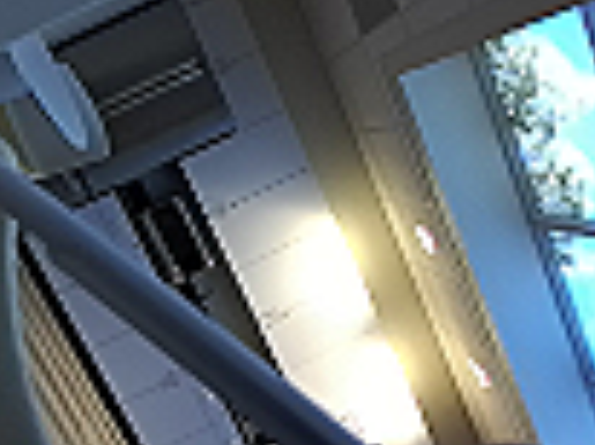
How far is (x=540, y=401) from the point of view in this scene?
4.072 m

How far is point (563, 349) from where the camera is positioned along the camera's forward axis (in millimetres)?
4150

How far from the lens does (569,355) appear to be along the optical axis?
416.5cm

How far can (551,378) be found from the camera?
4111 mm

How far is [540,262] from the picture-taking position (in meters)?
4.123

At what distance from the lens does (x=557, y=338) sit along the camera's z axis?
4.142m

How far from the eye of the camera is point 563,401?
13.552 ft

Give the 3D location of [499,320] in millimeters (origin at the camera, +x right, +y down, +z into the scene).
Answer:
(1490, 737, 4005)

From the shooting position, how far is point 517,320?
13.282 feet

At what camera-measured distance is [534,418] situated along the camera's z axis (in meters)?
4.048

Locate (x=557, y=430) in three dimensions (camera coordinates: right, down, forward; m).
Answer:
(1.975, 1.596, 4.103)
